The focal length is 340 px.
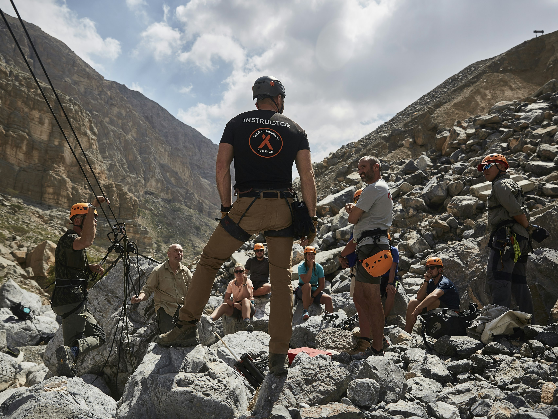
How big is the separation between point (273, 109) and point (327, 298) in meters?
5.03

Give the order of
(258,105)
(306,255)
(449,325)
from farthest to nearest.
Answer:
(306,255)
(449,325)
(258,105)

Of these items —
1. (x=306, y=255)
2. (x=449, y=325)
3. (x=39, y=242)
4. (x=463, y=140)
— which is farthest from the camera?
(x=39, y=242)

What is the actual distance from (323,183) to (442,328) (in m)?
18.3

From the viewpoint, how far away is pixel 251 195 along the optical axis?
3.09m

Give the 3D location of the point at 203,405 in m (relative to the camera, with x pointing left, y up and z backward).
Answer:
(0.68, -1.76, -3.04)

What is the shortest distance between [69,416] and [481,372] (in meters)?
3.90

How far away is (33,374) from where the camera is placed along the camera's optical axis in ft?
22.3

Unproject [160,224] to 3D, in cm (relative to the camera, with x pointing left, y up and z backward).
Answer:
(2576, -334, -7352)

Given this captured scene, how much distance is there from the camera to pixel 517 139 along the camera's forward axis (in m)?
13.3

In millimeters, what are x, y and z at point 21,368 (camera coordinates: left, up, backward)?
(5592, -3441, -7353)

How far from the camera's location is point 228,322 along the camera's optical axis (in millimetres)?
7555

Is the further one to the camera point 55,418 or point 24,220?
point 24,220

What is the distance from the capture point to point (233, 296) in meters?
7.79

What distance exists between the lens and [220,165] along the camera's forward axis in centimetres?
319

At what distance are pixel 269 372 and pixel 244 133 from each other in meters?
2.20

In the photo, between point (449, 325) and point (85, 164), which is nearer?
point (449, 325)

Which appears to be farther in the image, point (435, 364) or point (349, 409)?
point (435, 364)

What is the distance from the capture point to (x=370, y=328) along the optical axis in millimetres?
3888

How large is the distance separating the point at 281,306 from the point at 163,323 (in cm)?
328

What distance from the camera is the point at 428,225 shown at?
426 inches

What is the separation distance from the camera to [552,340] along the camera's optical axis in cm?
368

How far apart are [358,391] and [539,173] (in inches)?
441
